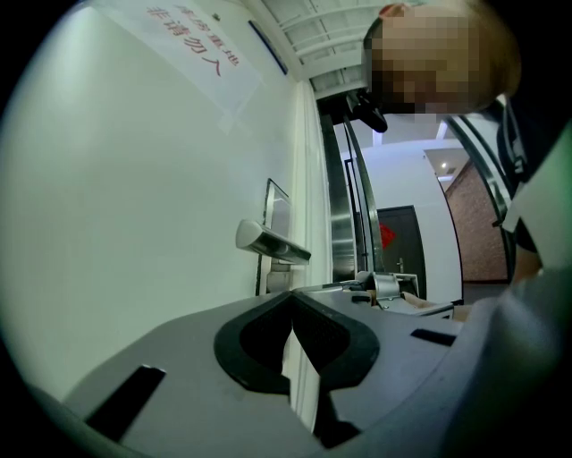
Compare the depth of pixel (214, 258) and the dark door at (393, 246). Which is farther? dark door at (393, 246)
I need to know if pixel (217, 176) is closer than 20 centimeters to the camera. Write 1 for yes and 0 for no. 1
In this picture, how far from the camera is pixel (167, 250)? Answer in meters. 0.088
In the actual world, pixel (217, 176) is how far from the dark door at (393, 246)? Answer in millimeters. 2996
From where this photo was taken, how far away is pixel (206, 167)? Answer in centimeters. 12.3
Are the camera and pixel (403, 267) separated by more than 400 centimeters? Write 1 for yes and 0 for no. 0
